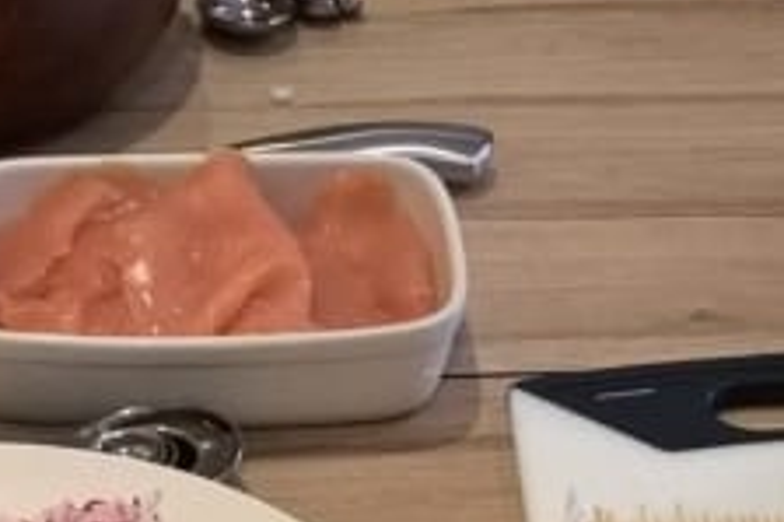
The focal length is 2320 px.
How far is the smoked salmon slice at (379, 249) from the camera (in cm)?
117.5
